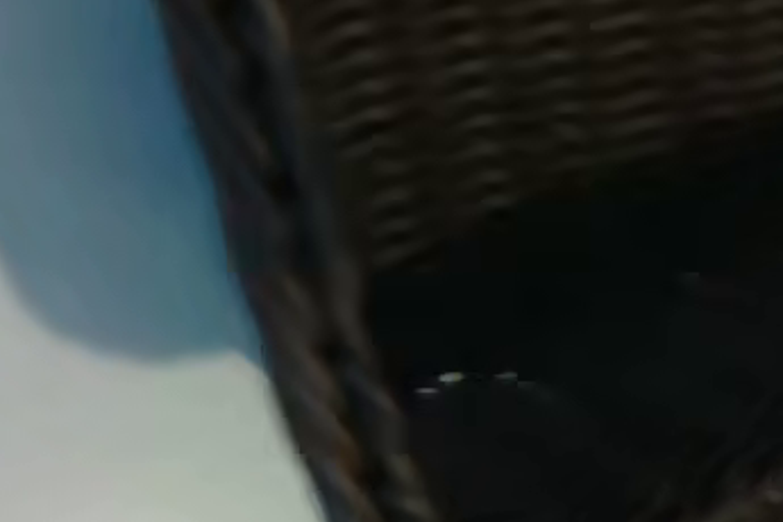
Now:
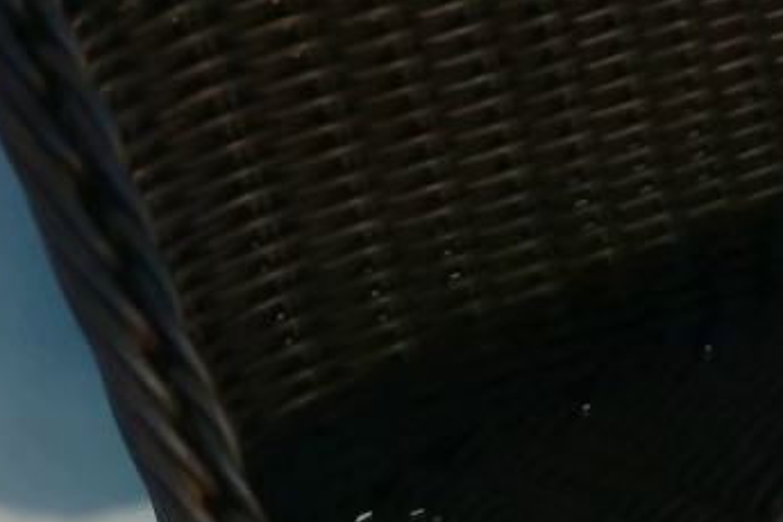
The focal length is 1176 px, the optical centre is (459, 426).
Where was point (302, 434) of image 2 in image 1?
[396, 285]
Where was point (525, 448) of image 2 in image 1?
[624, 314]
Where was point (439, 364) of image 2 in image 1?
[540, 220]
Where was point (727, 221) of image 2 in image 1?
out of view
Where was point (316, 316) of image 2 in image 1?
[417, 160]
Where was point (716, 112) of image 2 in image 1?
out of view
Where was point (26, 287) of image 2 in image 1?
[120, 109]
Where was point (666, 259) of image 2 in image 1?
out of view
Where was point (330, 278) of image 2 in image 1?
[434, 119]
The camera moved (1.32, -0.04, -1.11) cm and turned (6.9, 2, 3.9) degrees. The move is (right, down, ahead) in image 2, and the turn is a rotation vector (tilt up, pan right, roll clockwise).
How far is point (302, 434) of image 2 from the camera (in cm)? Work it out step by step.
In image 1: (396, 285)
Lens distortion: small
Without the rotation = (396, 285) rotated by (-6.9, -2, -3.9) degrees = (351, 433)
Shift in x = 351 - 302 = 49 px
Pixels from centre = 351 - 459 = -108 px
Depth = (focal length * move right - pixels from centre * move ahead) / shift = (1176 * 1.32 - (-108) * (-1.11)) / 49 = (1552.32 - 119.88) / 49 = 1432.44 / 49 = 29.2 cm
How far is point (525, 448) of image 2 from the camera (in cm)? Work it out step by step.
In image 1: (624, 314)
Lens distortion: small
Without the rotation = (624, 314) rotated by (-6.9, -2, -3.9) degrees = (579, 447)
Shift in x = 579 - 525 = 54 px
Pixels from centre = 579 - 459 = 120 px
Depth = (focal length * move right - pixels from centre * move ahead) / shift = (1176 * 1.32 - 120 * (-1.11)) / 54 = (1552.32 - (-133.2)) / 54 = 1685.52 / 54 = 31.2 cm
